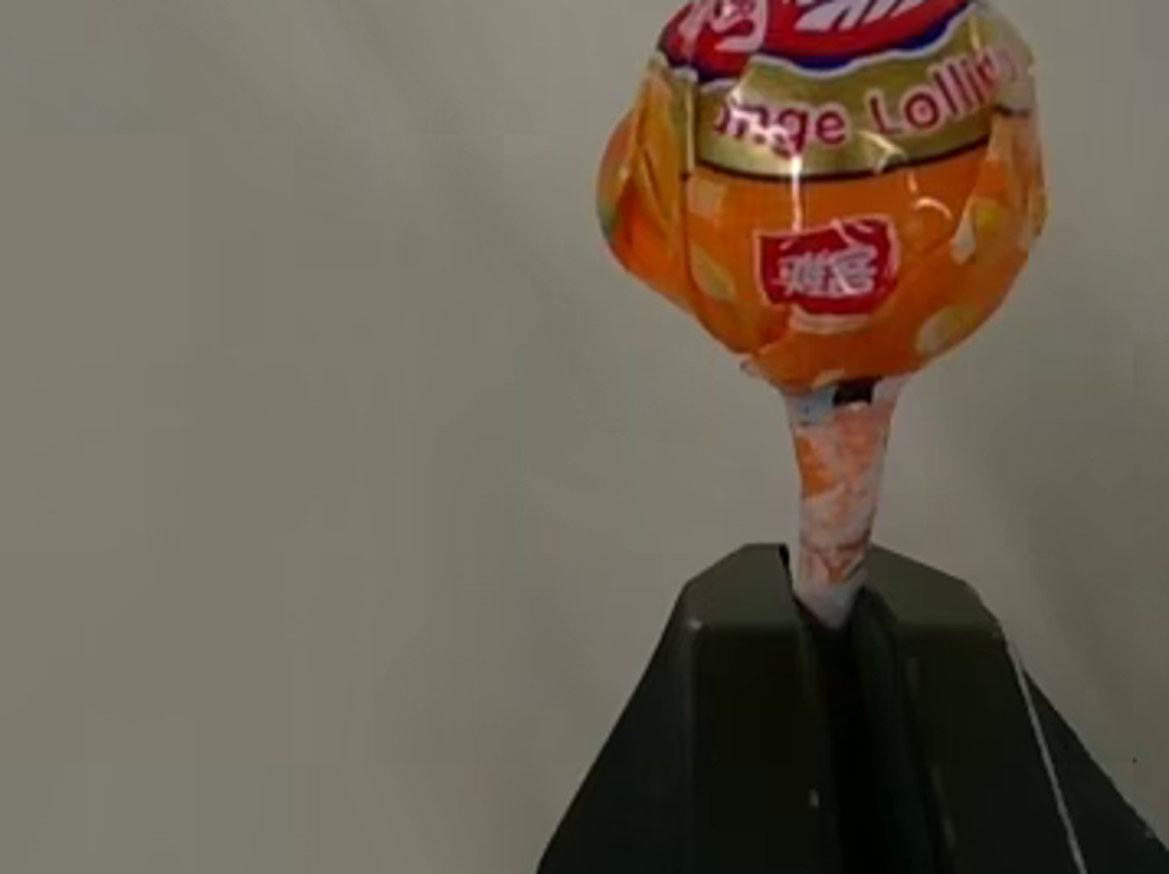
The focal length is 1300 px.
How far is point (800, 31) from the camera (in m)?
0.078
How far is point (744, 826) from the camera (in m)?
0.064
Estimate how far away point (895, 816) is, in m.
0.069
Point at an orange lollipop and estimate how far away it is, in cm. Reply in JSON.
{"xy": [820, 165], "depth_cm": 7.5}
